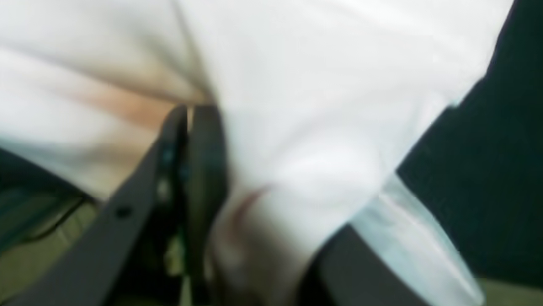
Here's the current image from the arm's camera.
farther target (the point at <474, 121>, the point at <205, 170>): the point at <474, 121>
measured depth of the point at <529, 163>: 19 centimeters
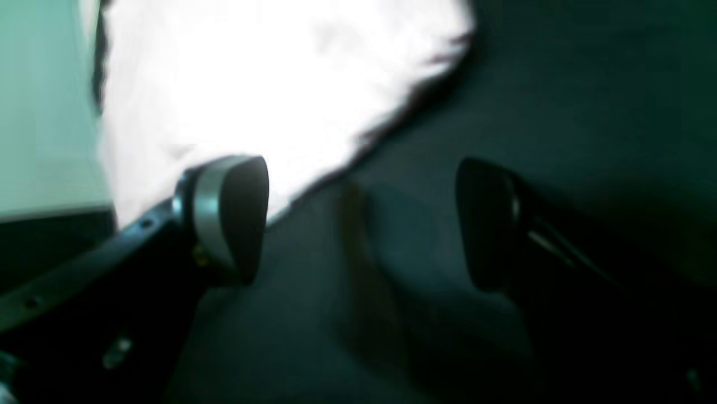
farther target (the T-shirt at <252, 83>, the point at <399, 257>): the T-shirt at <252, 83>
measured depth of the point at <349, 108>: 14 centimeters
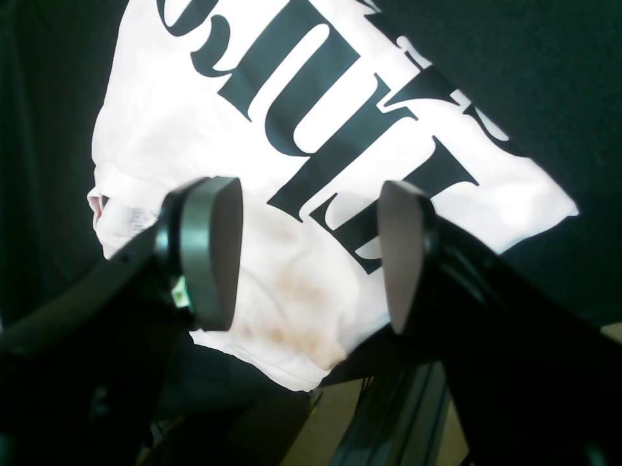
farther target (the point at <389, 411>, the point at <21, 164>): the point at <21, 164>
measured depth of the point at <516, 47>: 16 centimeters
